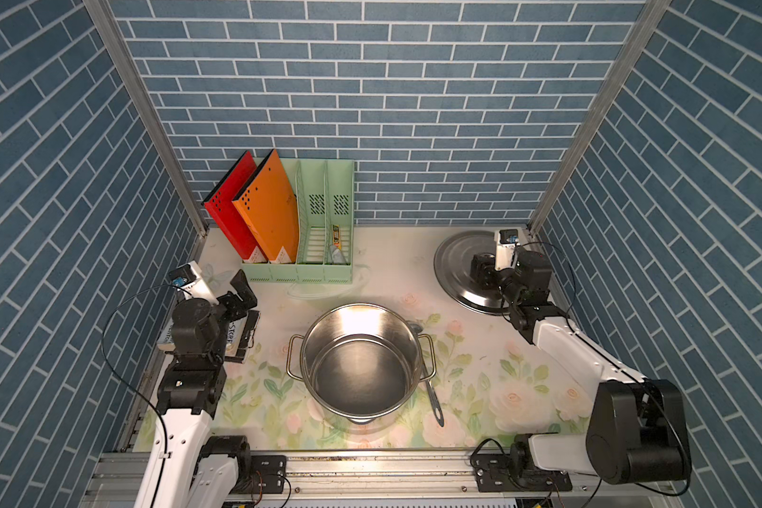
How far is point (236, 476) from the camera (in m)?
0.644
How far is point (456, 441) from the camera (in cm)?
79.9
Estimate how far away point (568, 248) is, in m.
1.092
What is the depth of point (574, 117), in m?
0.964
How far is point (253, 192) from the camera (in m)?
0.902
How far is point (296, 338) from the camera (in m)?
0.779
